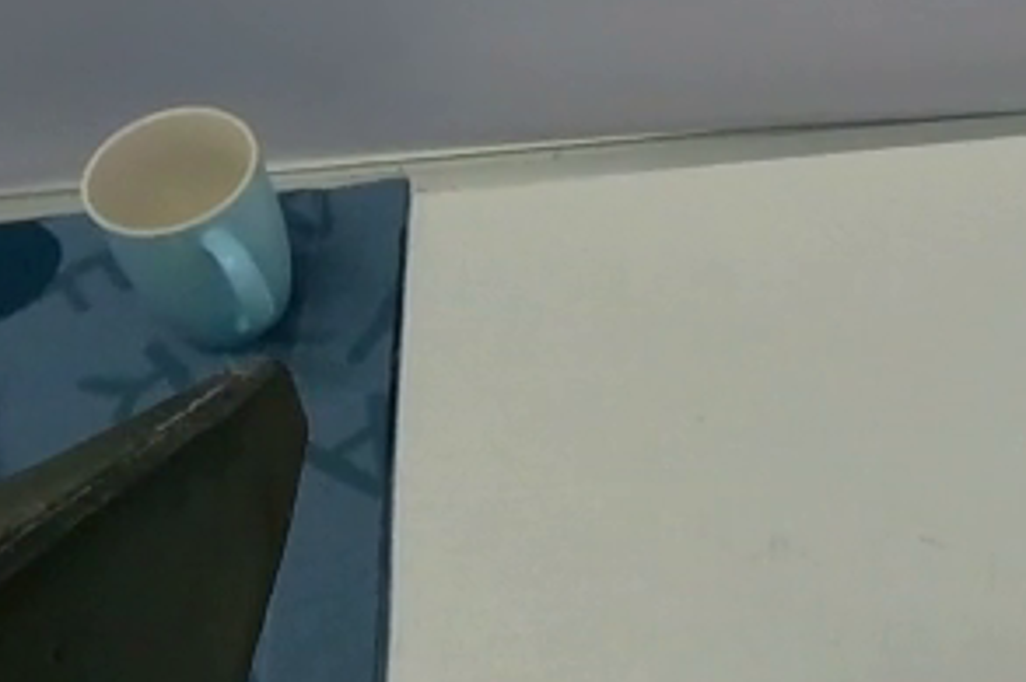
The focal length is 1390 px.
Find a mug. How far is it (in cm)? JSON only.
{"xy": [180, 201], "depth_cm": 67.5}
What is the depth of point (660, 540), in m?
0.610
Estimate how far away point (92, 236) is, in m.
0.756
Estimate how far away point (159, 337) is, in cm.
70.3
